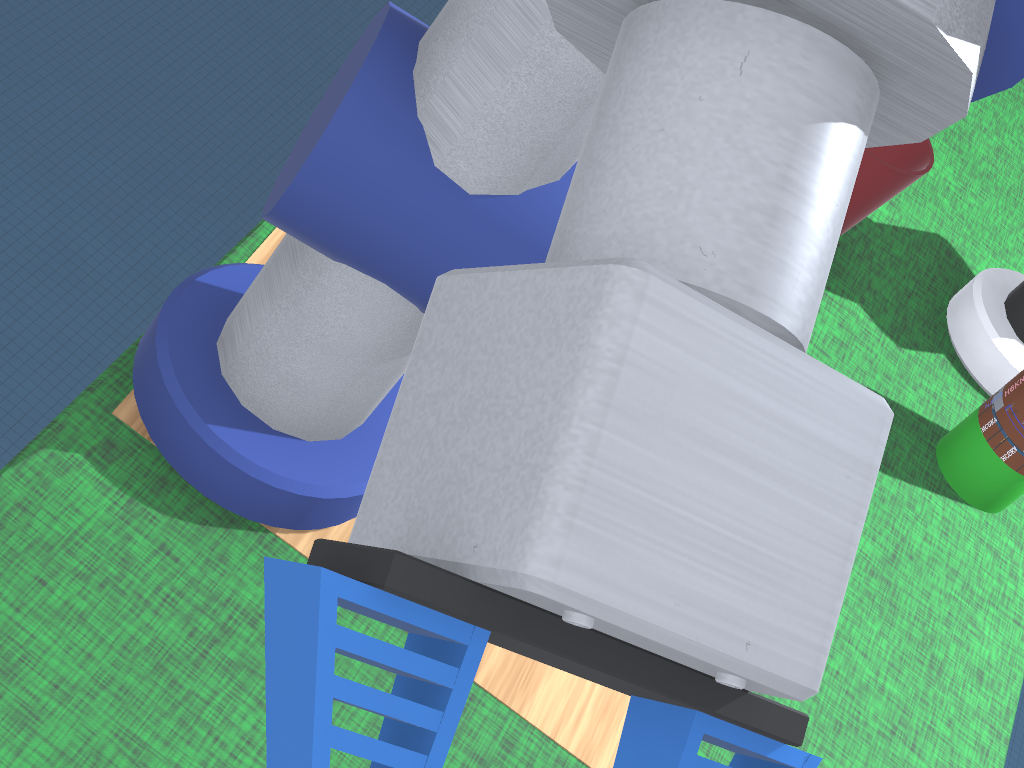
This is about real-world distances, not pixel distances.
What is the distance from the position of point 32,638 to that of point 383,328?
191 mm

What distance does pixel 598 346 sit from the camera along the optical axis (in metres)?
0.270

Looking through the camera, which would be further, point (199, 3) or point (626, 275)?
point (199, 3)

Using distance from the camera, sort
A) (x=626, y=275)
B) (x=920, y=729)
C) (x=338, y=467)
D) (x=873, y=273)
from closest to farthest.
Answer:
(x=626, y=275) < (x=338, y=467) < (x=920, y=729) < (x=873, y=273)

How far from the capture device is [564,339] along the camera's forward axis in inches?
10.87

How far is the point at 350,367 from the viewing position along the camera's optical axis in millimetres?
783

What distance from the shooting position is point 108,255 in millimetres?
2163

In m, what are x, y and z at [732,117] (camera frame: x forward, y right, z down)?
(0.295, 0.036, -0.044)

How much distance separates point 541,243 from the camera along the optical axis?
71.6cm

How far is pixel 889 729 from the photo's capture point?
38.29 inches

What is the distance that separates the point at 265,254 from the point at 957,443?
0.472 m

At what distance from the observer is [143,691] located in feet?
2.420

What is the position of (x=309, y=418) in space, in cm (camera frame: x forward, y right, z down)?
(80.8, -9.1, 1.5)

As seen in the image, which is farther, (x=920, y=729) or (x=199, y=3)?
(x=199, y=3)

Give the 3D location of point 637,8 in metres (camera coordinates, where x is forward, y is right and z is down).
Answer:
(0.314, 0.022, -0.065)

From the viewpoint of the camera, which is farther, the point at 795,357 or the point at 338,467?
the point at 338,467

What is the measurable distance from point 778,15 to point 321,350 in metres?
0.497

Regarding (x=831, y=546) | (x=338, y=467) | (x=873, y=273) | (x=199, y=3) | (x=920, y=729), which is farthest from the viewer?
(x=199, y=3)

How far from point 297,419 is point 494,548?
54.6 cm

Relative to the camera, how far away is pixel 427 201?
27.77 inches

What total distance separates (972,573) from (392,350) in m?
0.480

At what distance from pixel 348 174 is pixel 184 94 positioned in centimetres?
178.0

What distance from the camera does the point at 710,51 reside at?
0.299m
